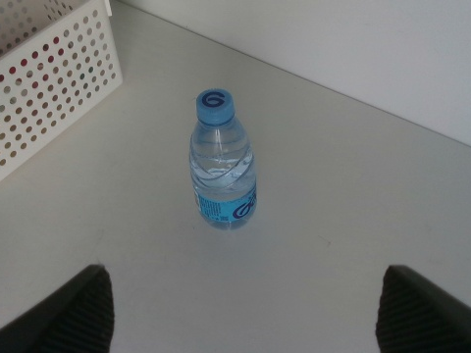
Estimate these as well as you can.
With the gripper opened to 0.036 m, will the bottle seen at (x=225, y=162) fit between the fingers? Return JSON. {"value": false}
I want to know how far the bin seen at (x=19, y=88) is from the camera. Report lengths in metres. A rough figure will do. Return JSON. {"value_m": 0.50}
